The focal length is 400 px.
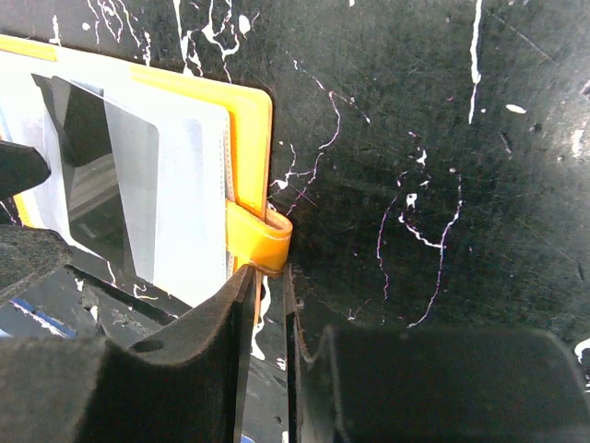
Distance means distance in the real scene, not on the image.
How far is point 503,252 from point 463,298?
0.021 m

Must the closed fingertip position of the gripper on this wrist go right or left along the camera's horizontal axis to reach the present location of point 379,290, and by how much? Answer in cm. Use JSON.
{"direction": "right", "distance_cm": 4.0}

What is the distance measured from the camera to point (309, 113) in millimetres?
124

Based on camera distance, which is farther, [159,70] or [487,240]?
[159,70]

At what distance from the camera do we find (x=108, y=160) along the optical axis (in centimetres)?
16.3

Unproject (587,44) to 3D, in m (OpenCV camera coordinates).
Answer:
(0.063, -0.038, 0.086)

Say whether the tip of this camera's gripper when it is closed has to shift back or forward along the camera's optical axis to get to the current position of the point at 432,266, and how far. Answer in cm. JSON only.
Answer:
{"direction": "back", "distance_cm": 2.2}

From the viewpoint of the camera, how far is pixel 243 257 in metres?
0.152

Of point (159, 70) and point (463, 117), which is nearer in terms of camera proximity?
point (463, 117)

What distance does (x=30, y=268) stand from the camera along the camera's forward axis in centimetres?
12.1

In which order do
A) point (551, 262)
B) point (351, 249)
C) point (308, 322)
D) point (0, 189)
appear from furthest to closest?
1. point (0, 189)
2. point (351, 249)
3. point (551, 262)
4. point (308, 322)

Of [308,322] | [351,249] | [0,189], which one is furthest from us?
[0,189]

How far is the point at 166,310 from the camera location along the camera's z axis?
21.6 centimetres

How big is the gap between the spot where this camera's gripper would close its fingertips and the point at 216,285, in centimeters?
3.1

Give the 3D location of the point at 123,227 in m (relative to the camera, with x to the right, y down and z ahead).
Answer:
(-0.078, 0.003, 0.179)

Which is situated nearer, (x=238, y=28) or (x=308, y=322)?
(x=308, y=322)

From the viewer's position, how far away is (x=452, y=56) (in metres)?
0.099

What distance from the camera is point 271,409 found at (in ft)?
0.697

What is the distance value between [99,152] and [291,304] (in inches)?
4.40

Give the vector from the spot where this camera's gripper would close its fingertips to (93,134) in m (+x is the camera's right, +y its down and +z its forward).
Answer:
(-0.072, -0.055, 0.012)

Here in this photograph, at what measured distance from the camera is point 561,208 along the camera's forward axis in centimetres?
10.3

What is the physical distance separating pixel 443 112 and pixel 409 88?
0.036 feet

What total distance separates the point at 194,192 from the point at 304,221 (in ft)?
0.139

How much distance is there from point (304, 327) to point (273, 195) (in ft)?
0.222

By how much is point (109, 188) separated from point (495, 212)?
0.149 m

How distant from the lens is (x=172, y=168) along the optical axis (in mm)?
148

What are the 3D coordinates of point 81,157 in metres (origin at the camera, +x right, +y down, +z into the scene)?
(-0.093, -0.028, 0.171)
